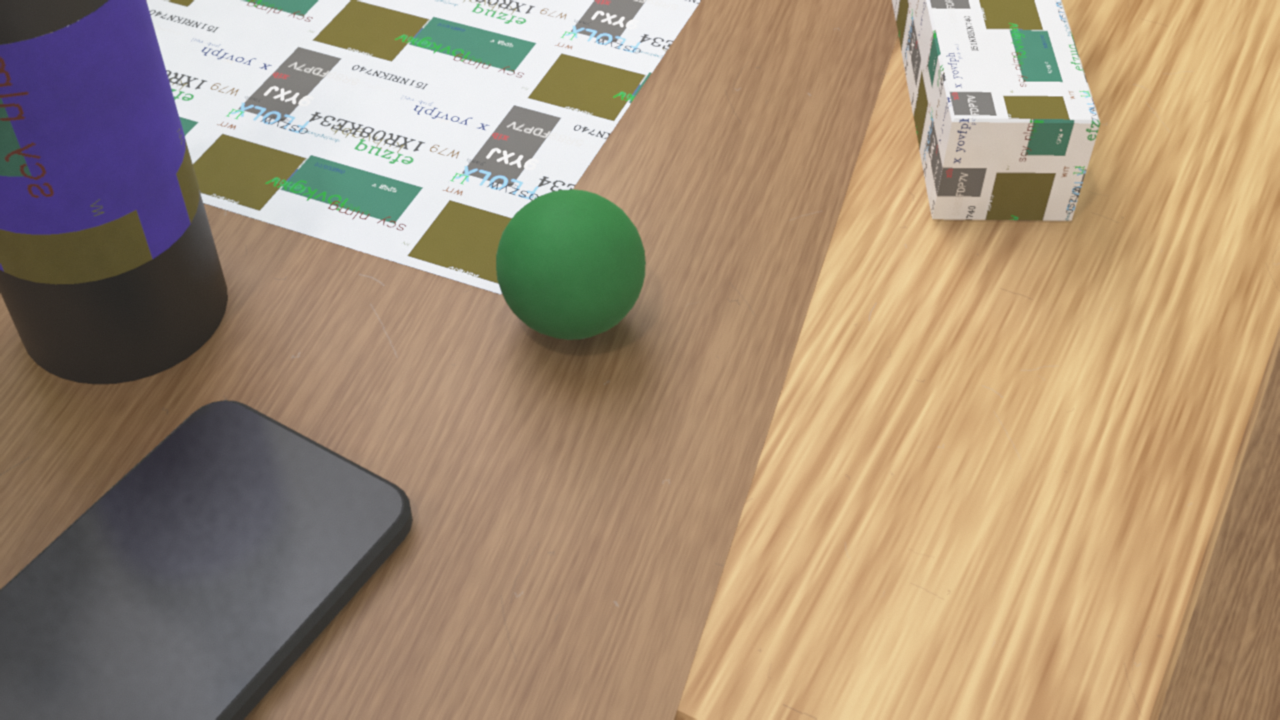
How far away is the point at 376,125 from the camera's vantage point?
0.497 m

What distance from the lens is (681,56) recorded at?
1.721 ft

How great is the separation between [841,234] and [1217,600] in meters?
1.130

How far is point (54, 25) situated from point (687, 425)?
0.620 ft

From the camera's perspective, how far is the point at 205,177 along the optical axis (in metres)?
0.478

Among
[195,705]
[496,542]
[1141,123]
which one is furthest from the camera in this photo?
[1141,123]

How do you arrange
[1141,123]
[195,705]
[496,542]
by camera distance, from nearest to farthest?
1. [195,705]
2. [496,542]
3. [1141,123]

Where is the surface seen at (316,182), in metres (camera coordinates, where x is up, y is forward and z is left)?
(0.057, 0.477, 0.105)

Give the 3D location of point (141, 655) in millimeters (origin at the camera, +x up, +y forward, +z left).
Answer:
(-70, 349, 118)

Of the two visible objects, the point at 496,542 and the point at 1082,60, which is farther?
the point at 1082,60

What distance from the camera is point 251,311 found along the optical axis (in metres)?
0.438

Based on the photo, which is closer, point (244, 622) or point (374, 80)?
point (244, 622)

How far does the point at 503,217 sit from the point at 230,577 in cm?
15.3

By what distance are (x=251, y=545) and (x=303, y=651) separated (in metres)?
0.032

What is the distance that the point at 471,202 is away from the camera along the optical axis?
471 millimetres

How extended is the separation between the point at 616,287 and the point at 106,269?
135 millimetres

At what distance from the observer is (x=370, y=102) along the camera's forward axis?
50.5 cm

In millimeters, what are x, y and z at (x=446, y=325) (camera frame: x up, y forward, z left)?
(10, 434, 57)

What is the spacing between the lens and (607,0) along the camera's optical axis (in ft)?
1.795

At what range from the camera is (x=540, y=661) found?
0.358 m

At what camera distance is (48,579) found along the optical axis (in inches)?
14.32

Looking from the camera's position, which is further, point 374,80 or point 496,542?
point 374,80

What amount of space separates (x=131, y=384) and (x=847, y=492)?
203mm
